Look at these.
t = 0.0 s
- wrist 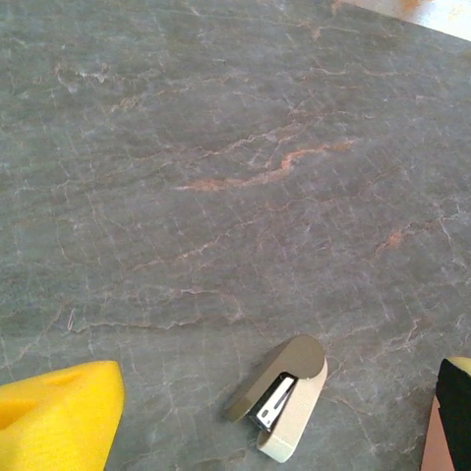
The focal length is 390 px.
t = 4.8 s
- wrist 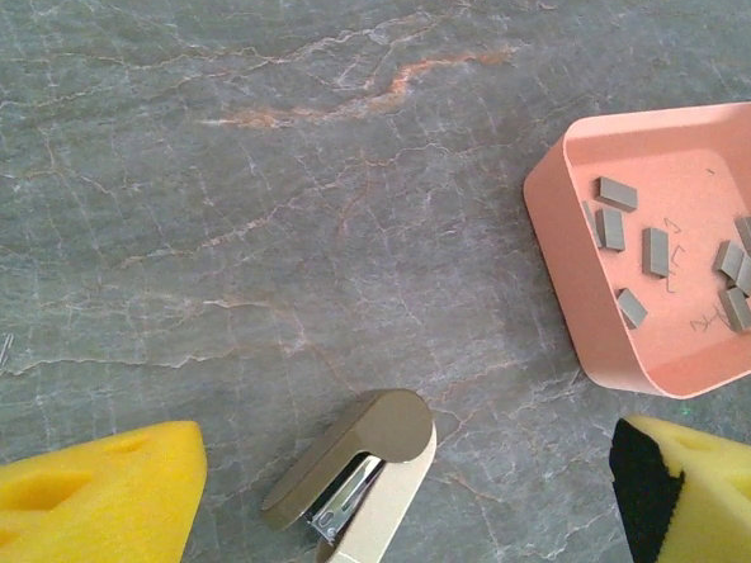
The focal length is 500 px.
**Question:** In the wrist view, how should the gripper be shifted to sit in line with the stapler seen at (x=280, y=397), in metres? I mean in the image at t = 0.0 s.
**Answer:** Right by 0.002 m and down by 0.105 m

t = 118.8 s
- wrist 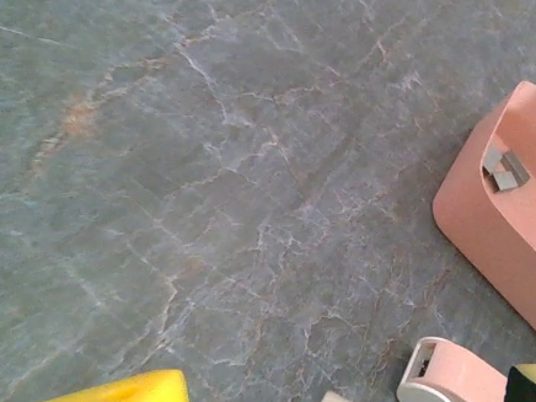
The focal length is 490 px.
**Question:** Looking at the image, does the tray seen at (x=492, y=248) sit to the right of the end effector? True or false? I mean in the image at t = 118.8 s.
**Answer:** True

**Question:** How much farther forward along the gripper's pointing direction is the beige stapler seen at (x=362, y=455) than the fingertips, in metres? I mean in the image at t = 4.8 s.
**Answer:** Approximately 0.059 m

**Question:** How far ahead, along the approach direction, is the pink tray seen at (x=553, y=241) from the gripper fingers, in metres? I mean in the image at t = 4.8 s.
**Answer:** Approximately 0.152 m

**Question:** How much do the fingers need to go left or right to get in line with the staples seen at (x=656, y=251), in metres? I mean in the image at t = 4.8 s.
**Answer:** Right by 0.137 m

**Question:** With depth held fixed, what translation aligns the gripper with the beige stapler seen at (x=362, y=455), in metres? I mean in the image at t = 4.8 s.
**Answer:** Left by 0.015 m and down by 0.068 m

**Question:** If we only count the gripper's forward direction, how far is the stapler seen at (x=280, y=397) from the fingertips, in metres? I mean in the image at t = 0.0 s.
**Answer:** Approximately 0.087 m

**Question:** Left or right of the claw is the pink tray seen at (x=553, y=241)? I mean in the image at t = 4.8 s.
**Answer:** Right

